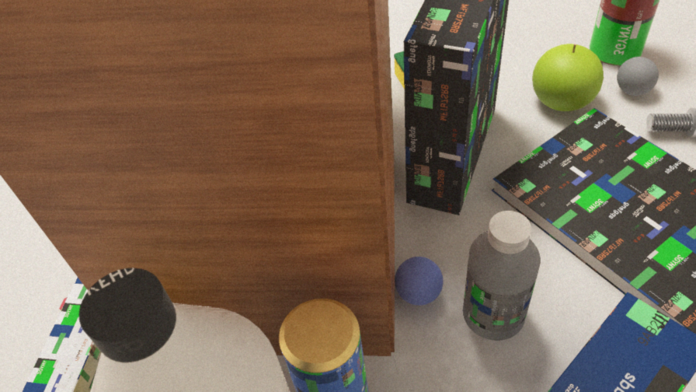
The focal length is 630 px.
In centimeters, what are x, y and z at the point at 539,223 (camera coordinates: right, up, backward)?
(18.5, -2.7, -60.5)

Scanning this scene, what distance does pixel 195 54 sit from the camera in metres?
0.297

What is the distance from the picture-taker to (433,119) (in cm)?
53.8

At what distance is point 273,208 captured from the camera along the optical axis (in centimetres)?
38.5

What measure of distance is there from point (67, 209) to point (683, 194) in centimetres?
53.6

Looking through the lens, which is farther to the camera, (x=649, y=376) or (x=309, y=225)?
(x=649, y=376)

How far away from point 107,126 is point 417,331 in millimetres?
323

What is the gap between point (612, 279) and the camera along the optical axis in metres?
0.558

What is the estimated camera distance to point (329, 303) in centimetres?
41.8

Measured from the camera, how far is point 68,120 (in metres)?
0.335

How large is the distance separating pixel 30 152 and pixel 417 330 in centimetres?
33.9

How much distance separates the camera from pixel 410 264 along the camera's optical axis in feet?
1.782

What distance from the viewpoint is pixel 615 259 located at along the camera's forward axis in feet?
1.822

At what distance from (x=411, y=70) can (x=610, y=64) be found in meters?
0.364

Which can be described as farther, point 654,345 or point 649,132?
point 649,132

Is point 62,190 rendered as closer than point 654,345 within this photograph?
Yes

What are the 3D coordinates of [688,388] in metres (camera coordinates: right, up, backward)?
(0.270, -0.152, -0.495)
